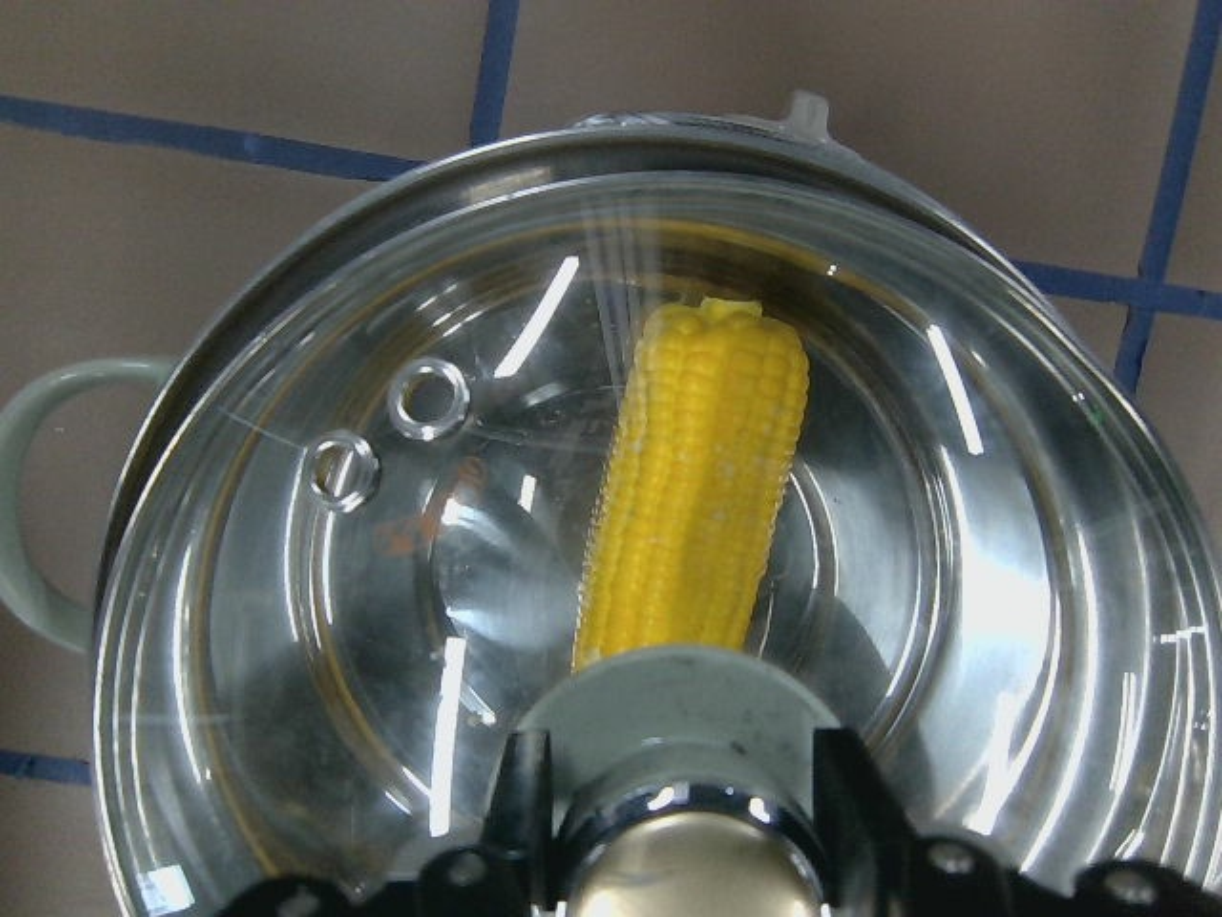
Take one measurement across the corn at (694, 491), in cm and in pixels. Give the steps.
Actual span ≈ 4.7 cm
Edge pixels: (607, 470), (776, 512)
Span in the image = √((776 - 607)² + (512 - 470)²) = 174 px
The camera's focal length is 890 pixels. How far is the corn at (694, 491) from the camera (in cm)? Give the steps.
Distance from the camera = focal length × actual span / span in the image = 890 × 4.7 / 174 = 24.0 cm
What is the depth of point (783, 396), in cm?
22.9
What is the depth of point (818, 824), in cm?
13.3
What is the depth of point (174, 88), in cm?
30.3
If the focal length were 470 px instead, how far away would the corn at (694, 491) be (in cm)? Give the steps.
Distance from the camera = focal length × actual span / span in the image = 470 × 4.7 / 174 = 12.7 cm
